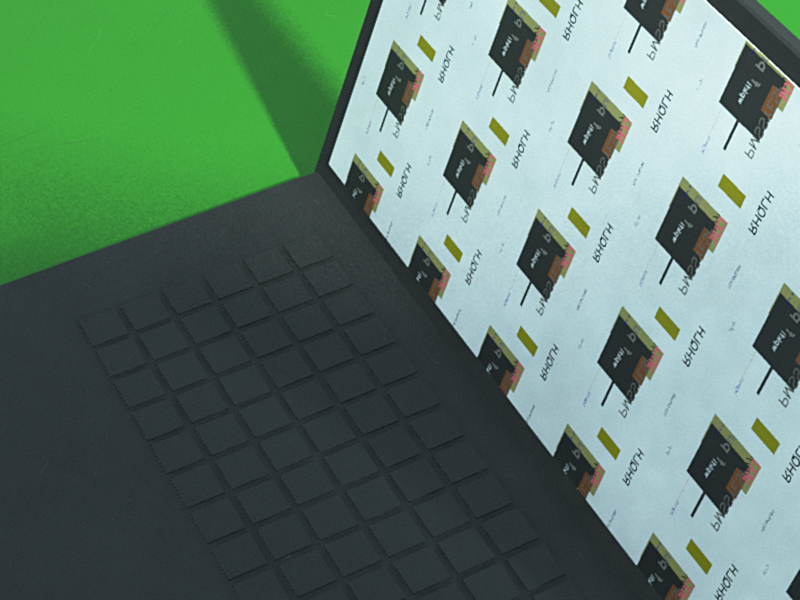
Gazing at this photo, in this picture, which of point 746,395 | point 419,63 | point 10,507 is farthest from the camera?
point 419,63

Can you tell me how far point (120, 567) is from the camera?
707 mm

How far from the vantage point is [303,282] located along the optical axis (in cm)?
81.0

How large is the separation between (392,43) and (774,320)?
0.242 metres

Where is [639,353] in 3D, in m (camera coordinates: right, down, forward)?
(0.086, 0.019, 0.684)

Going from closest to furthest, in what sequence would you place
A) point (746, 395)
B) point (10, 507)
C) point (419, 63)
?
point (746, 395) → point (10, 507) → point (419, 63)

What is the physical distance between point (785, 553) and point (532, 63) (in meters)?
0.210

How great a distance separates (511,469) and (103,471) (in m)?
0.159

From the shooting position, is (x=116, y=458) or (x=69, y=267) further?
(x=69, y=267)

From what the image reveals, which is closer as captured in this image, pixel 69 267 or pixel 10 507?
pixel 10 507

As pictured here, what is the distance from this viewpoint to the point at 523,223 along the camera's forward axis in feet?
2.408

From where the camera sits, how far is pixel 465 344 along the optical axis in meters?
0.775

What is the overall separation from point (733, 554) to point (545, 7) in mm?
214

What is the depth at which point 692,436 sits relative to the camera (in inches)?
26.17

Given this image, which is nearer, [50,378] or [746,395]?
[746,395]

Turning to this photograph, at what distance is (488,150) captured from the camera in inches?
29.46

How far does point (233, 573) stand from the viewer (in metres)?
0.704

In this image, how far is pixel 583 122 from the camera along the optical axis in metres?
0.698

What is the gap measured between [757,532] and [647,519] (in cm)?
5.6

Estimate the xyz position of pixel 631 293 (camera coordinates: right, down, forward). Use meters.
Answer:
(0.083, -0.002, 0.685)

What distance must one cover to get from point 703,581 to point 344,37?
38.4 centimetres

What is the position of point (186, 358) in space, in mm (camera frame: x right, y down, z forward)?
(-88, 24, 779)

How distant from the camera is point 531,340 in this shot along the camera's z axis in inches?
29.01
